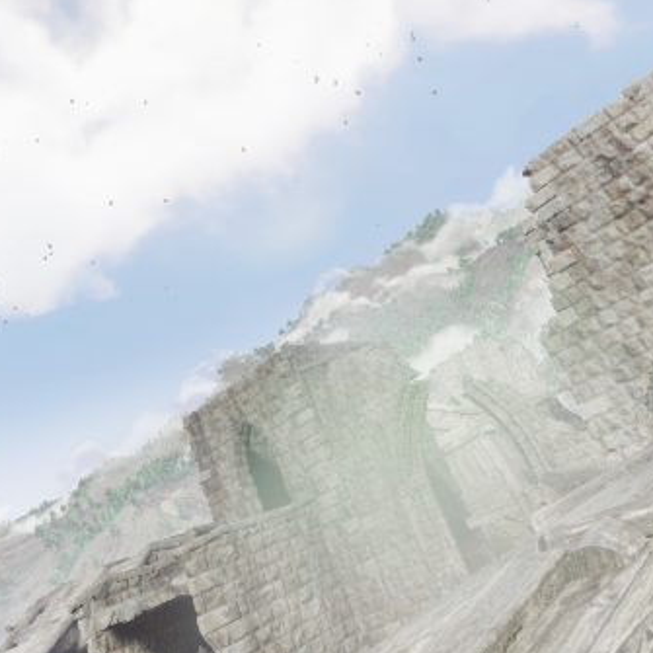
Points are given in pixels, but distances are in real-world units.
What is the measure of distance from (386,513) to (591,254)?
9088 millimetres

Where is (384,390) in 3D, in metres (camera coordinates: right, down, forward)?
(1.69, 1.81, 18.36)

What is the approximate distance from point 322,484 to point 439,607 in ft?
50.1

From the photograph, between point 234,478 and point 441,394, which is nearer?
point 234,478

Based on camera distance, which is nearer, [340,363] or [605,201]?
[605,201]

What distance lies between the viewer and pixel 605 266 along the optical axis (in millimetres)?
14589

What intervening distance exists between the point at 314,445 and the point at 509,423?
20.0 feet

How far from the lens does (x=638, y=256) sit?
46.4 ft

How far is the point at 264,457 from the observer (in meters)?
24.8

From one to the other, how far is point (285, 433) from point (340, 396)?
2281mm

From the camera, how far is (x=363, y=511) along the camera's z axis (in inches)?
733

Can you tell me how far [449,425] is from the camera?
3032 cm

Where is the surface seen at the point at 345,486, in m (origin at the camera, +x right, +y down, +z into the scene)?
(0.56, 4.61, 18.77)

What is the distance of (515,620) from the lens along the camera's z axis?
279 centimetres

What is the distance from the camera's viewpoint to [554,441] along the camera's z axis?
1544 cm

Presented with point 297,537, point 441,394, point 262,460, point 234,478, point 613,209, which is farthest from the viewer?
point 441,394

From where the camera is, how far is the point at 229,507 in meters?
21.8

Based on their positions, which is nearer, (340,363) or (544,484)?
(544,484)

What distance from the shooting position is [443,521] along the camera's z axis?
1756 centimetres

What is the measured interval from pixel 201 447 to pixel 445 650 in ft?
68.3

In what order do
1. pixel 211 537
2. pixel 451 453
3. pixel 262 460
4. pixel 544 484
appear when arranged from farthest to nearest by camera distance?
pixel 451 453, pixel 262 460, pixel 211 537, pixel 544 484

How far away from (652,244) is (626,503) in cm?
1220

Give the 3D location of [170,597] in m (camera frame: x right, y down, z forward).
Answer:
(-3.86, 6.62, 16.01)
